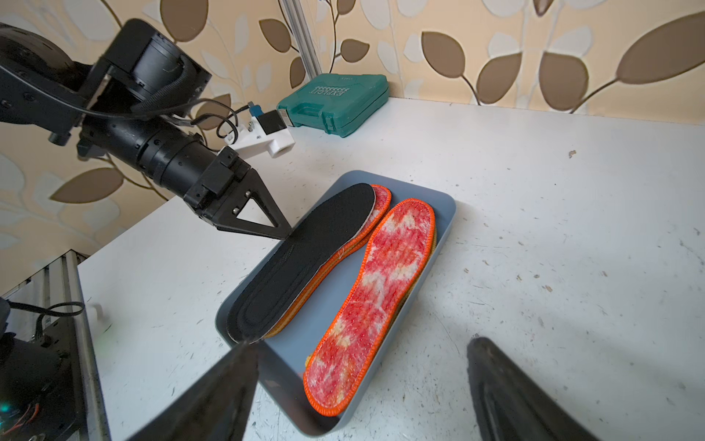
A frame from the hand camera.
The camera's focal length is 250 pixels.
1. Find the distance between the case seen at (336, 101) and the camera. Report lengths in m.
approximately 0.563 m
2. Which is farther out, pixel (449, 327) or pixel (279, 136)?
pixel (279, 136)
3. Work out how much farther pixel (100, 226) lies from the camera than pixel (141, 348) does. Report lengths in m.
approximately 0.228 m
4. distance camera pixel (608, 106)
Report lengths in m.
approximately 0.402 m
